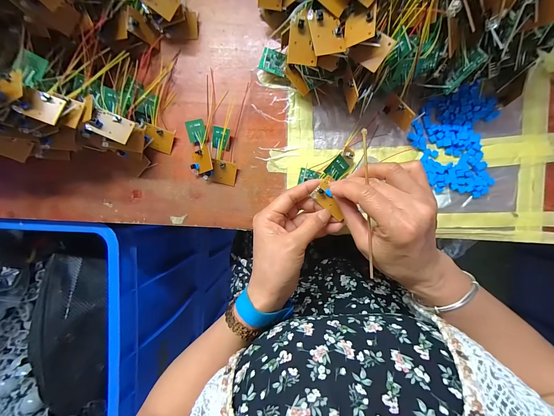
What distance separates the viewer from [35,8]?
11.03 inches

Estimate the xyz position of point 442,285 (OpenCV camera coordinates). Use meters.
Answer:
(0.158, 0.074, 0.241)

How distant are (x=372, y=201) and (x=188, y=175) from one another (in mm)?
254

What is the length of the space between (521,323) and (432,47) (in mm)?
308

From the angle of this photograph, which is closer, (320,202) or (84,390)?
(320,202)

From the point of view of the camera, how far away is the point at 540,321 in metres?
0.780

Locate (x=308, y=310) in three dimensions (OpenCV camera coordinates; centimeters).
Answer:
(3.8, 12.5, 31.0)

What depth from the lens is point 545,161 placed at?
307mm

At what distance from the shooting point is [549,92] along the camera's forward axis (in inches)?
11.97

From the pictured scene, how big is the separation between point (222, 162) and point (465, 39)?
0.295 m

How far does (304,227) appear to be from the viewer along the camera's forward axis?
251 mm

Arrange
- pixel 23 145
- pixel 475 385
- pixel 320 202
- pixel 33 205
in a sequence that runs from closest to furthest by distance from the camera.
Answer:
pixel 475 385 → pixel 320 202 → pixel 23 145 → pixel 33 205

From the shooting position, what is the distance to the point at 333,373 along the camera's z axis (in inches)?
7.64

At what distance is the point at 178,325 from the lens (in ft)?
1.962

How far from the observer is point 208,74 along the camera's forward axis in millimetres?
352

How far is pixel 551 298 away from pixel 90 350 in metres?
1.165

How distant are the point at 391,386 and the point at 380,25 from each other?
31.6 cm

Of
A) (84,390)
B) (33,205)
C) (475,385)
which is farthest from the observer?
(84,390)

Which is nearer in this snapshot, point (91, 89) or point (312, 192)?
point (312, 192)

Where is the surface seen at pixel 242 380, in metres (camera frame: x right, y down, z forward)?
(-0.028, 0.143, 0.210)

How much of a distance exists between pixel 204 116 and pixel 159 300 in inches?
14.91

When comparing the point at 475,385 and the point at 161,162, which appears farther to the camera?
the point at 161,162

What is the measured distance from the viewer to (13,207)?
0.408 m
